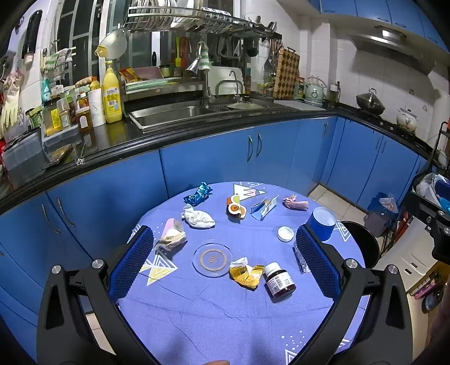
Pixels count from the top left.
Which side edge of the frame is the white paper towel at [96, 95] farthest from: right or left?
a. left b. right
b
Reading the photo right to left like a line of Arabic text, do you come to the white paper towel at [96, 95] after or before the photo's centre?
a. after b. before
a
